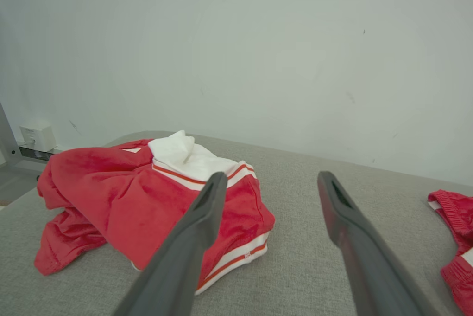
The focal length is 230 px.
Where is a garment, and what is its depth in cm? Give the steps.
Location: (125, 188)
Opposite edges: (39, 193), (273, 222)
Span in the image = √((273 - 39)² + (222 - 193)²) = 236 px
Real span ≈ 21.1 cm
Depth = focal length · real span / span in the image = 230 · 21.1 / 236 = 20.6 cm
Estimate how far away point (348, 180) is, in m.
0.366
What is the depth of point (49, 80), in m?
0.699
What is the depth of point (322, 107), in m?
0.655
